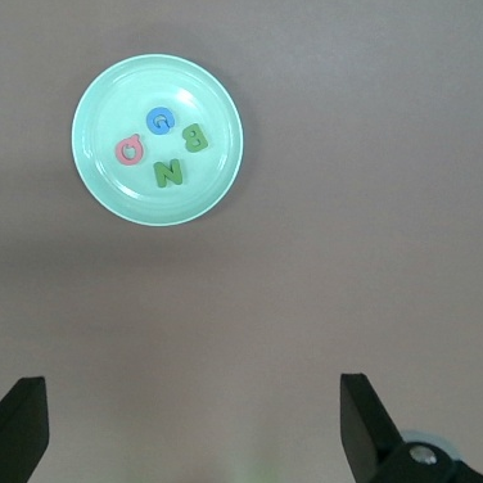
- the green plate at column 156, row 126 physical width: 7.7 in
